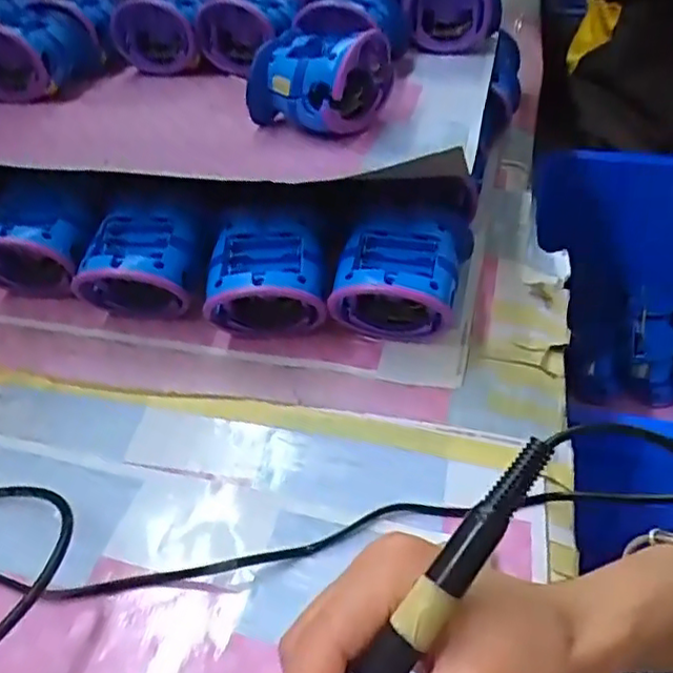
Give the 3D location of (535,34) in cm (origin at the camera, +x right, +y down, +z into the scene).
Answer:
(27.0, -41.0, 92.6)

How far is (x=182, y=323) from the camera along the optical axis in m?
0.50

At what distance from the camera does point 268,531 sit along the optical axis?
0.36 metres

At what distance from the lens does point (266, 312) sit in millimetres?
471

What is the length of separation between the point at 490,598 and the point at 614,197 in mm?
783

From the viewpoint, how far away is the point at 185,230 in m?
0.48

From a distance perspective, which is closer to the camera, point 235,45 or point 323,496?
point 323,496

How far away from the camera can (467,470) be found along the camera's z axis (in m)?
0.39

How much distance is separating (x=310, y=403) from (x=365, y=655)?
226 millimetres

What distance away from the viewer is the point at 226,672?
31.1cm

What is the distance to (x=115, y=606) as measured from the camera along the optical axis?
0.34 meters

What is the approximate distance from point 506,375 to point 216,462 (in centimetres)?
19.6

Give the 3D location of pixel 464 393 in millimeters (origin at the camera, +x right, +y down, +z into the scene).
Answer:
(82, 37, 441)

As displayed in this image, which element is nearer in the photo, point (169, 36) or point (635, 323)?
point (169, 36)

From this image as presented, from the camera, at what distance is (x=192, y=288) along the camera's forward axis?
1.612ft

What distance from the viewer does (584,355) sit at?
2.919 ft

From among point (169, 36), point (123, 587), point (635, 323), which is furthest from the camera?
point (635, 323)

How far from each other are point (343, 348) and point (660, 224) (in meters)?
0.62

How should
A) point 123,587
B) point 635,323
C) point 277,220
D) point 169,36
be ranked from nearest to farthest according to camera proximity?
point 123,587 → point 277,220 → point 169,36 → point 635,323

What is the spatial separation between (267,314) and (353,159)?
12.8 cm

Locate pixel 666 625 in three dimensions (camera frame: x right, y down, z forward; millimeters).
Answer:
(126, 110, 260)

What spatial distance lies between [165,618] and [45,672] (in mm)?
57

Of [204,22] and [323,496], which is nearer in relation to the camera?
[323,496]
